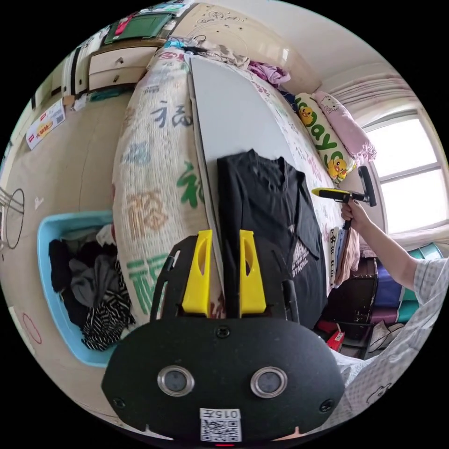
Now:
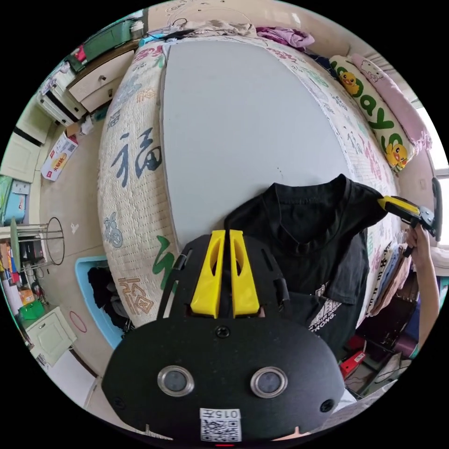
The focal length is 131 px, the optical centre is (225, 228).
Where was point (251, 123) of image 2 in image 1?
[243, 124]
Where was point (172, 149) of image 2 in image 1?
[203, 119]
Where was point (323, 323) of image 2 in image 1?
[301, 266]
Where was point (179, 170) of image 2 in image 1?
[207, 130]
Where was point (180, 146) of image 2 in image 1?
[208, 120]
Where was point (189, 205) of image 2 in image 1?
[213, 147]
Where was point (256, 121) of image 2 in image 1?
[245, 124]
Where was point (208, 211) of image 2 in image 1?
[223, 154]
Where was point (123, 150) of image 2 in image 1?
[162, 109]
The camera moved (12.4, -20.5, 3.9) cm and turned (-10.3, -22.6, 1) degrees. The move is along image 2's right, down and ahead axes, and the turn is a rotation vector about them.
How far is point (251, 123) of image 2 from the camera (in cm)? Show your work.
Same point in image 1: (243, 124)
Lens distortion: too large to triangulate
Depth ~ 20.7 cm
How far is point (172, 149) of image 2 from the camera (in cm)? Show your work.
Same point in image 1: (203, 119)
Lens distortion: too large to triangulate
Depth ~ 18.5 cm
